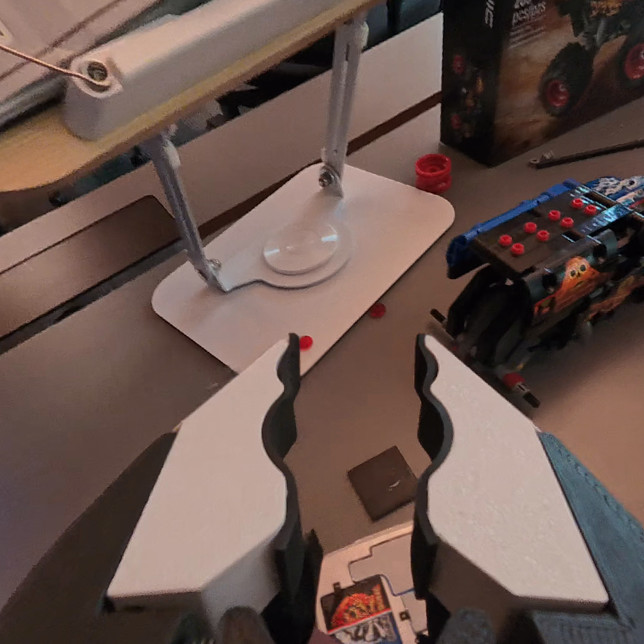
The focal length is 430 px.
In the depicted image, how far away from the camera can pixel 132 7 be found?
188 millimetres

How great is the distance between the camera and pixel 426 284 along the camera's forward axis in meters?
0.325

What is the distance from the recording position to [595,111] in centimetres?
40.7

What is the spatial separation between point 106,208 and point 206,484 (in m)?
0.480

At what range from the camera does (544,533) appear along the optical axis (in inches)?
2.49

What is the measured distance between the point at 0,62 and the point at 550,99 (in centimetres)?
37.5

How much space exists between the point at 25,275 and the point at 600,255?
47.4cm

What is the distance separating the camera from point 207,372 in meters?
0.316

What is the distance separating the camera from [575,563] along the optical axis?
0.191 ft

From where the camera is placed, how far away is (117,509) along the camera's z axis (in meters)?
0.075

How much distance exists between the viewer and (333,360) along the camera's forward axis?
298 millimetres

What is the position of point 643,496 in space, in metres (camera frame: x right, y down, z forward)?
(0.164, 0.090, 0.194)

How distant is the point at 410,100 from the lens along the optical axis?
51.0cm

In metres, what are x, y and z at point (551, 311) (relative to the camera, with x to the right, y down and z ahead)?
(0.111, -0.003, 0.201)

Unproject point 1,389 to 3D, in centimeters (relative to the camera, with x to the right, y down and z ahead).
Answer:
(-24.1, 5.7, 34.9)
